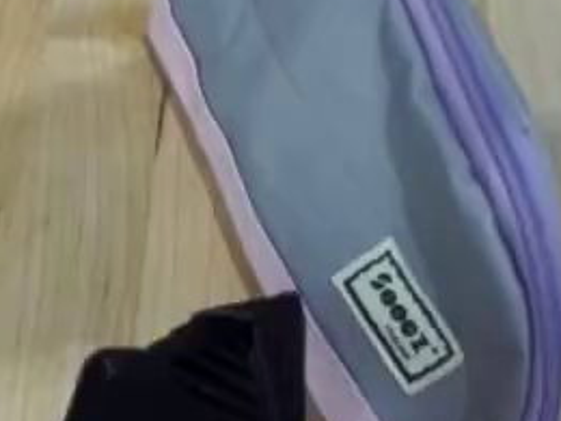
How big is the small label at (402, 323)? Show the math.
Actual span ≈ 3.7 cm
Endpoints: (361, 257), (438, 379)
Span in pixels = sqrt((438 - 361)^2 + (379 - 257)^2) = 144 px
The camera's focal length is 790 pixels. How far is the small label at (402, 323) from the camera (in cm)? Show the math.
Distance from the camera = focal length * actual span / span in pixels = 790 * 3.7 / 144 = 20.3 cm
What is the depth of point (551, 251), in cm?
18.0
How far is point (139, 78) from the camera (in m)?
0.30
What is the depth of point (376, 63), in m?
0.20
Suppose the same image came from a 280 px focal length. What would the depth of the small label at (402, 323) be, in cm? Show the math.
Distance from the camera = focal length * actual span / span in pixels = 280 * 3.7 / 144 = 7.2 cm
